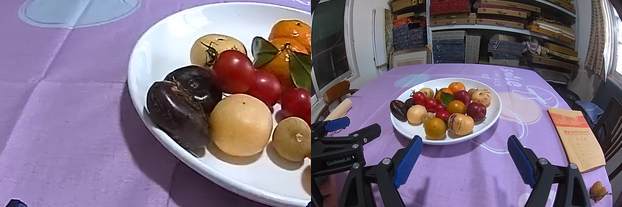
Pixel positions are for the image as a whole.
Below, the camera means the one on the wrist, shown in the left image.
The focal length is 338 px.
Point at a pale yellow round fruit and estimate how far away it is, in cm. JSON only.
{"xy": [242, 125], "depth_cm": 20.3}
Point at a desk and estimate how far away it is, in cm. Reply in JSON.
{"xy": [57, 117], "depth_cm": 25.6}
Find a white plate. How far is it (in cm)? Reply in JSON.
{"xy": [162, 62], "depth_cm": 27.6}
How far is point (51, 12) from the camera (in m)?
0.407
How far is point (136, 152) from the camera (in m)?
0.232
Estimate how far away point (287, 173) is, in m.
0.205
